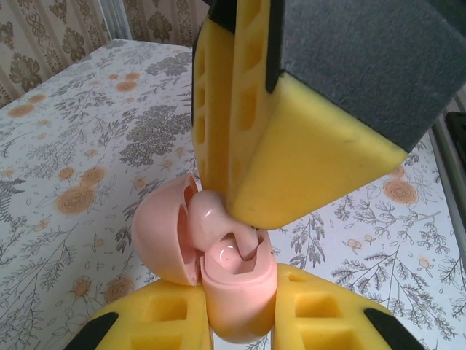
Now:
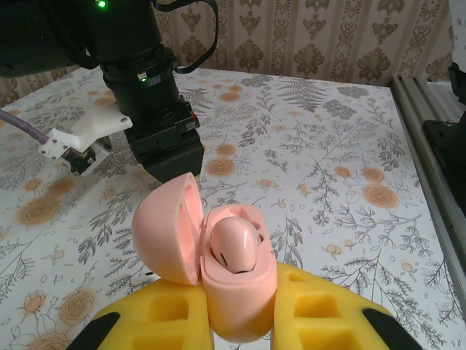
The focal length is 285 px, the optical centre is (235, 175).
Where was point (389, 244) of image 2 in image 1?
[408, 240]
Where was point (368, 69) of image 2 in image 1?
hidden
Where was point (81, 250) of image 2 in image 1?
[118, 239]
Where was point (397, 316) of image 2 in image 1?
[412, 309]
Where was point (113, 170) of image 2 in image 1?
[141, 160]
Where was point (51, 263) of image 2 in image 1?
[92, 251]
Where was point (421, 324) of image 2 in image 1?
[435, 317]
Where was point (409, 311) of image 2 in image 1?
[424, 305]
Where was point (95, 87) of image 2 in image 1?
[114, 70]
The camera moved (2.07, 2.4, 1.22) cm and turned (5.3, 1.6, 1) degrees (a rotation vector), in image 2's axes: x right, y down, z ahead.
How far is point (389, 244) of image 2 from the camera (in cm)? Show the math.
Match in image 1: (408, 240)
Lens distortion: small
Corrected for the turn = (408, 240) rotated by (-5.3, -1.6, -1) degrees = (403, 264)
Shift in y = 264 - 244 = 20 px
Pixels from centre = 264 - 175 = 89 px
Depth = (focal length * move down - pixels from centre * move ahead) / shift = (285 * 2.4 - 89 * 1.22) / 20 = (684 - 108.58) / 20 = 575.42 / 20 = 28.8 cm
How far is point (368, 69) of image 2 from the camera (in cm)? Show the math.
Match in image 1: hidden, so can't triangulate
Estimated depth ~ 63.0 cm
